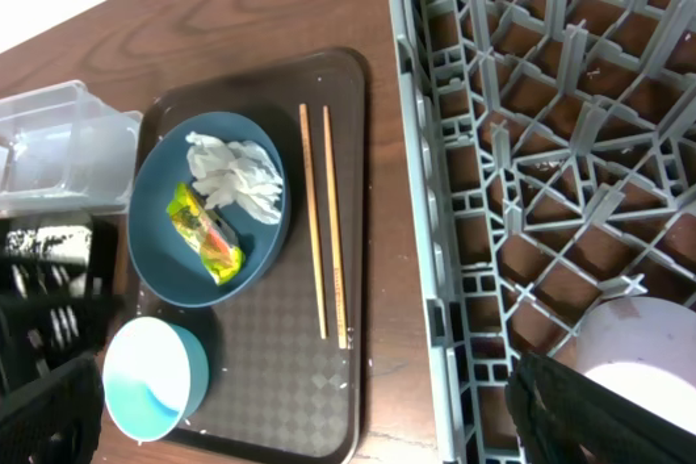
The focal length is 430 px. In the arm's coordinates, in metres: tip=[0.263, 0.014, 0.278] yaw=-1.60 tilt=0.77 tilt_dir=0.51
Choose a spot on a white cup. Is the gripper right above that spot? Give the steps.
White cup: at (658, 362)
Where the gripper would land: (440, 351)
Gap right in the picture ~ 0.103 m
Gap up in the picture ~ -0.002 m
Picture right, in the arm's axes = (cos(yaw), sin(yaw)) = (cos(-1.60), sin(-1.60)) = (-0.029, -1.000)
Picture up, in the arm's axes = (-sin(yaw), cos(yaw)) = (1.000, -0.029)
Move = gap right * picture right + gap up * picture up = 0.103 * (-0.029, -1.000) + (-0.002) * (1.000, -0.029) = (-0.005, -0.103) m
Target = tip + move = (0.263, 0.014) + (-0.005, -0.103) = (0.258, -0.089) m
Length of the move = sqrt((-0.005)**2 + (-0.103)**2) = 0.103 m
Lined up (within 0.02 m)? 0.103 >= 0.02, so no
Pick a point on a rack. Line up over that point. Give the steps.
Rack: at (416, 157)
Where the gripper would land: (440, 351)
Gap right in the picture ~ -0.007 m
Gap up in the picture ~ 0.126 m
Picture right, in the arm's axes = (cos(yaw), sin(yaw)) = (cos(-1.60), sin(-1.60)) = (-0.029, -1.000)
Picture up, in the arm's axes = (-sin(yaw), cos(yaw)) = (1.000, -0.029)
Move = gap right * picture right + gap up * picture up = -0.007 * (-0.029, -1.000) + 0.126 * (1.000, -0.029) = (0.126, 0.003) m
Target = tip + move = (0.263, 0.014) + (0.126, 0.003) = (0.389, 0.017) m
Length of the move = sqrt(0.126**2 + 0.003**2) = 0.126 m
Already lined up (within 0.02 m)? 0.126 >= 0.02, so no
